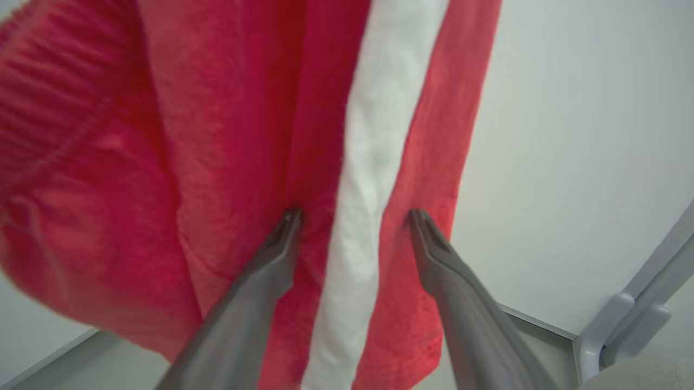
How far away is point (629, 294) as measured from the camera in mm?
519

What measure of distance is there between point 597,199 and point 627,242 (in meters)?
0.105

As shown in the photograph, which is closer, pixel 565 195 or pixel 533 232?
pixel 565 195

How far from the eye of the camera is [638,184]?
17.90 inches

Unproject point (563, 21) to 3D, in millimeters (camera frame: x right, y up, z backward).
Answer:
(362, 287, -422)

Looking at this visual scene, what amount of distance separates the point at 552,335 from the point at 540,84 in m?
0.637

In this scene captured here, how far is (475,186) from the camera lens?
23.60 inches

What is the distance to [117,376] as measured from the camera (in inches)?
20.45

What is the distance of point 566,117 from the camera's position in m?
0.473

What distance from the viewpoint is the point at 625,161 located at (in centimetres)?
45.3

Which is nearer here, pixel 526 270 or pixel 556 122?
pixel 556 122

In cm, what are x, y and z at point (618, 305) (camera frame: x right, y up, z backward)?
(57.0, -23.2, -52.5)

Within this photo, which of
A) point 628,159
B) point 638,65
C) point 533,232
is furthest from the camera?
point 533,232

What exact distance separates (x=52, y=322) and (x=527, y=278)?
98.8 centimetres

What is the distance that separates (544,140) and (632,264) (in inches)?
12.08

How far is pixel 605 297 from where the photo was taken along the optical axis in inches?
21.38

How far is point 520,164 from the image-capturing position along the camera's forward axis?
539 mm

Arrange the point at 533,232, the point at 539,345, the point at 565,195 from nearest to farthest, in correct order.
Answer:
1. the point at 565,195
2. the point at 533,232
3. the point at 539,345

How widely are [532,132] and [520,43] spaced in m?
0.164

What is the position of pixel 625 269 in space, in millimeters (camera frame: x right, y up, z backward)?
(565, -152, -508)

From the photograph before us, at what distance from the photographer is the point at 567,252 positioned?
0.552 metres

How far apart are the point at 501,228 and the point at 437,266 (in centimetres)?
62.0

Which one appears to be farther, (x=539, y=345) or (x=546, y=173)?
(x=539, y=345)
